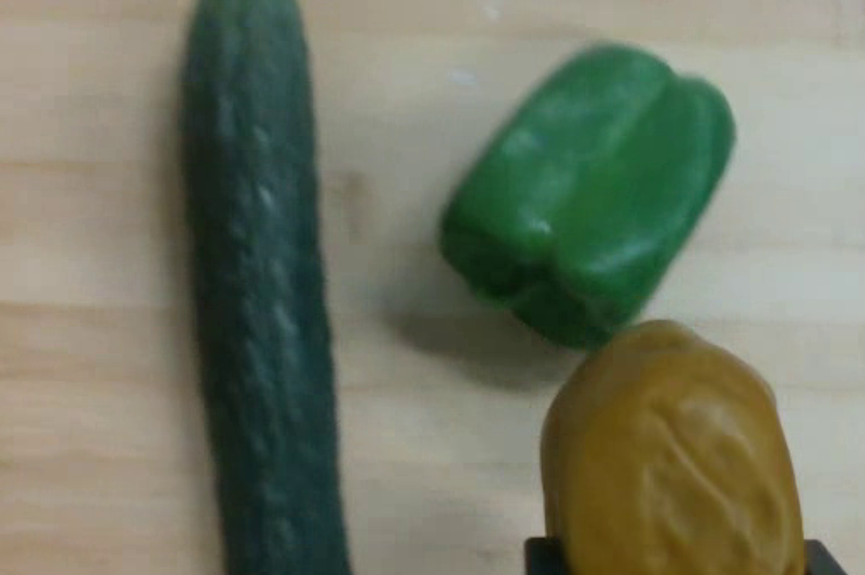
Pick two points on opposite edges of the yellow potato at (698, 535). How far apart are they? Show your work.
Actual size ~ 3.9 cm
Edges: (570, 564), (801, 513)
Apparent size = sqrt((801 - 570)**2 + (564 - 513)**2) = 237 px
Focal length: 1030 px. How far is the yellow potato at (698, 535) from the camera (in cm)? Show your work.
Depth = focal length * actual size / apparent size = 1030 * 3.9 / 237 = 16.9 cm
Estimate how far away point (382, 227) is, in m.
0.331
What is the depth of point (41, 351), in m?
0.316
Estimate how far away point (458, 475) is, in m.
0.321
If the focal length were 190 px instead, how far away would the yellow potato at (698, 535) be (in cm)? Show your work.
Depth = focal length * actual size / apparent size = 190 * 3.9 / 237 = 3.1 cm
